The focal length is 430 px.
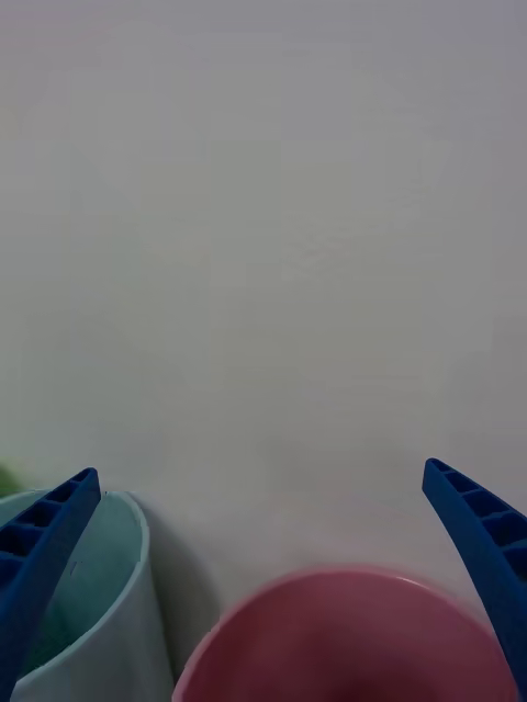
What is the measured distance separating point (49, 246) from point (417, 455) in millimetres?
254

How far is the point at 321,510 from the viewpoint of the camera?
0.263 m

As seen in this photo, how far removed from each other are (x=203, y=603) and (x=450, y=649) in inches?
7.74

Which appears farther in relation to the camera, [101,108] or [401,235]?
[101,108]

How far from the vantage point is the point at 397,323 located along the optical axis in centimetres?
20.4

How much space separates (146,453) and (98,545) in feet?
0.341

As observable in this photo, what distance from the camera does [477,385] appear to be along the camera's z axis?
20.0cm

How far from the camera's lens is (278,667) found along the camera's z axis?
248 mm

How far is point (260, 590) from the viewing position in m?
0.245

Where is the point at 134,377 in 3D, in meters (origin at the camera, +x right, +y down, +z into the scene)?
(-0.082, 0.016, 0.286)

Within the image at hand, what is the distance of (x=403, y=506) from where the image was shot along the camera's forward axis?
238 mm

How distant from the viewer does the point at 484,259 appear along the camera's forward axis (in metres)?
0.182

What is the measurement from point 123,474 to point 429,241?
0.266m

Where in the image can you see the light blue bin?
(99,614)

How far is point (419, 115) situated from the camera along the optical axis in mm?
176

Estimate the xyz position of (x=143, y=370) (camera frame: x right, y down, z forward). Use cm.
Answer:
(-7.5, 1.0, 28.0)

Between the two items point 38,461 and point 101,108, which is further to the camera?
point 38,461

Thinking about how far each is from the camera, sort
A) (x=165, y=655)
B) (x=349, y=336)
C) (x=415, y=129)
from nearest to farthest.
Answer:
(x=415, y=129) → (x=349, y=336) → (x=165, y=655)
